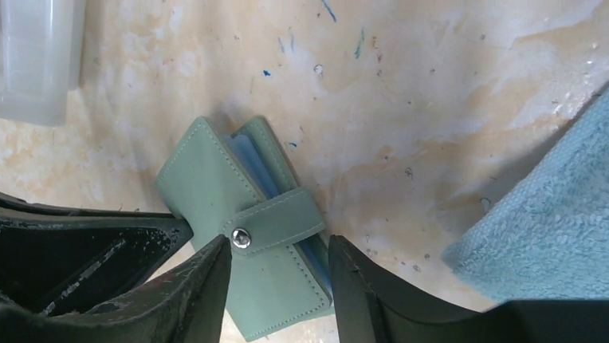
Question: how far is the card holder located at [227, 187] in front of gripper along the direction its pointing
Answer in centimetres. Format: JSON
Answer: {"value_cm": 2.7}

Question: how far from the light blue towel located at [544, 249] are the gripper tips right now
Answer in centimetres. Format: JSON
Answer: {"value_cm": 9.3}

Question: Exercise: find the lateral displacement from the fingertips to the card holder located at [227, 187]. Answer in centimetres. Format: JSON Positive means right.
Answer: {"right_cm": -2.6}

